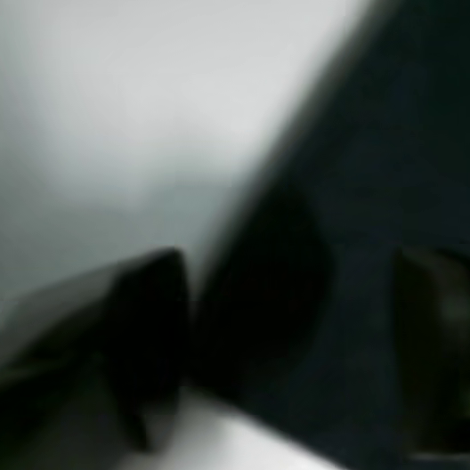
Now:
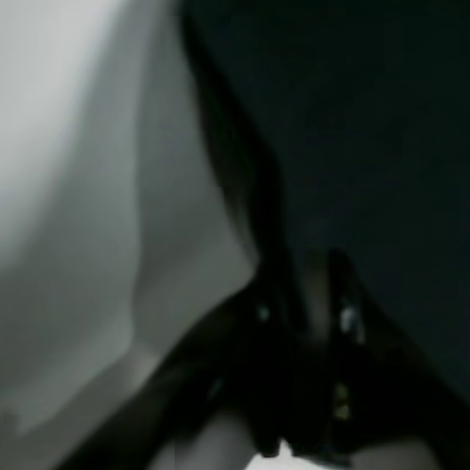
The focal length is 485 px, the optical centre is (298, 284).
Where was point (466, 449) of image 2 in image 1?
on the gripper
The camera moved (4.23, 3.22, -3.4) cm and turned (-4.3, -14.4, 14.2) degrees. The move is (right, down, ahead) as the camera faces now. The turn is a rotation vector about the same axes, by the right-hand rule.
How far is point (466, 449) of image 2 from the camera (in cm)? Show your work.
In image 1: it moves with the camera, so can't triangulate
Depth ≈ 6.3 cm
